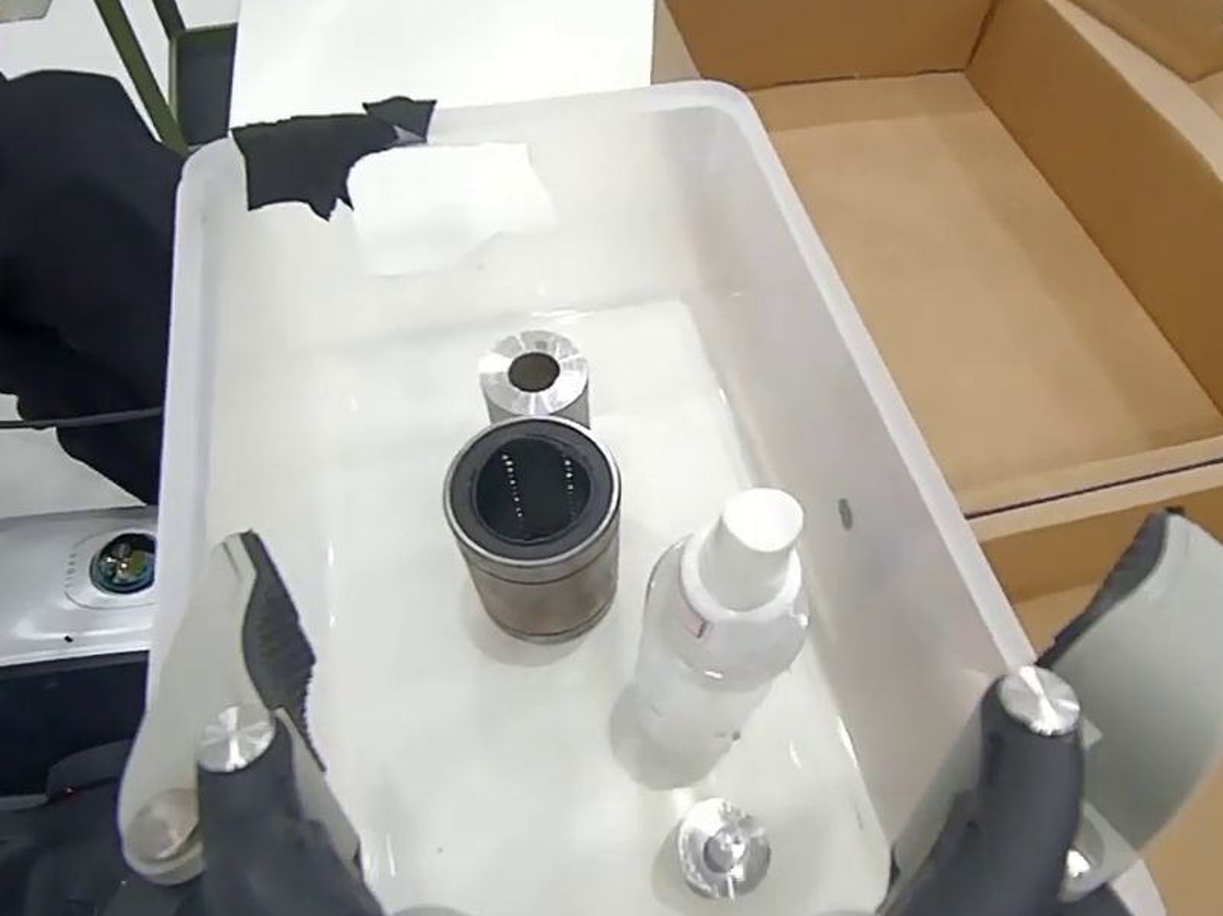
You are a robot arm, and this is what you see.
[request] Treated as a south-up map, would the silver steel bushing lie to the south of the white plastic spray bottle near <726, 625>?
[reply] yes
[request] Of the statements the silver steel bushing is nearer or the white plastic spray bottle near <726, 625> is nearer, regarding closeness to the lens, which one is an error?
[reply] the silver steel bushing is nearer
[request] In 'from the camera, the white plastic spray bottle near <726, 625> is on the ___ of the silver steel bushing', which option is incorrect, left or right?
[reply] left
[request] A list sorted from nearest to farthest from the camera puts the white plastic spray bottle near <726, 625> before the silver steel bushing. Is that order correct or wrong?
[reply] correct
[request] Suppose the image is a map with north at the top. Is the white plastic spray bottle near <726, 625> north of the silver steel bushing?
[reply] no
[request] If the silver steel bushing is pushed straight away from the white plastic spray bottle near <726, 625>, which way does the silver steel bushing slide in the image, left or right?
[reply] left
